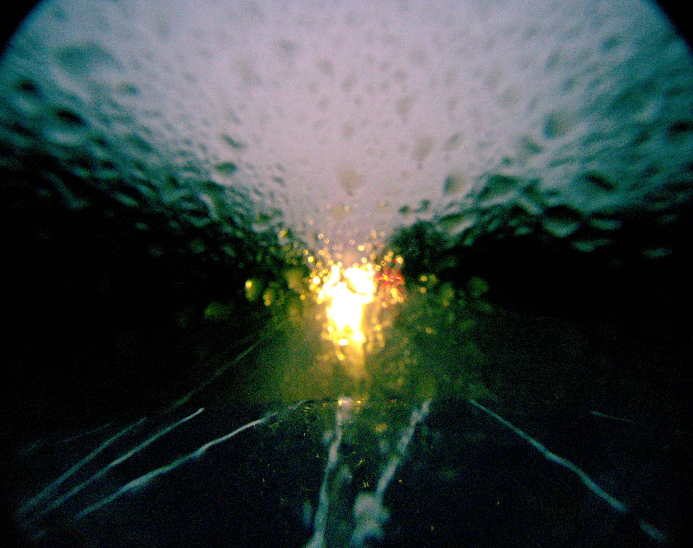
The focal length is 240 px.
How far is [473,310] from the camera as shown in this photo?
9813 millimetres

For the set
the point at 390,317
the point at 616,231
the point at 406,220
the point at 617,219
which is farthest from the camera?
the point at 406,220

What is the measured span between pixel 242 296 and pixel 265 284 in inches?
133

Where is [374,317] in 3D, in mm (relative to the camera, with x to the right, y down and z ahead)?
(996, 1507, 9056)

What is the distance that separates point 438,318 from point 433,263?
21.1 meters

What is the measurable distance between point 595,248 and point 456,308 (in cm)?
630

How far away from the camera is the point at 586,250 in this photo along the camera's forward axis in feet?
35.7

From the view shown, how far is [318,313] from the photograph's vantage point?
34.0 feet

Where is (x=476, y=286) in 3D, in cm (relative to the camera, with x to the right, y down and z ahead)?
(943, 71, 1782)

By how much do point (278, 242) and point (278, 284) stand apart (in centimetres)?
1741

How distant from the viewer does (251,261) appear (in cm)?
2438

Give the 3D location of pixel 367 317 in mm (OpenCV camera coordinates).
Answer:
(743, 1516, 9119)

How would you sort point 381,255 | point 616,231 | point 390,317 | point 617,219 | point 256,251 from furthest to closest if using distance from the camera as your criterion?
point 381,255 > point 256,251 > point 617,219 > point 616,231 > point 390,317

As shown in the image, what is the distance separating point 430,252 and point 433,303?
17420mm

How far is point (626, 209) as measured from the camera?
1015 centimetres

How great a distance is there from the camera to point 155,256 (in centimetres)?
1163

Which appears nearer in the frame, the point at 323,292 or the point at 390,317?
the point at 390,317

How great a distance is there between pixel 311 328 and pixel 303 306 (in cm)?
571

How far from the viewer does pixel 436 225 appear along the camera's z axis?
38274 millimetres

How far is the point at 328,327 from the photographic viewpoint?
7.63m

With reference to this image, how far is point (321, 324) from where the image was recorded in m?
7.70

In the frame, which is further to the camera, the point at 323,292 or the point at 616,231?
the point at 323,292

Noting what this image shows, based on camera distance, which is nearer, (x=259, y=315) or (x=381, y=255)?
(x=259, y=315)
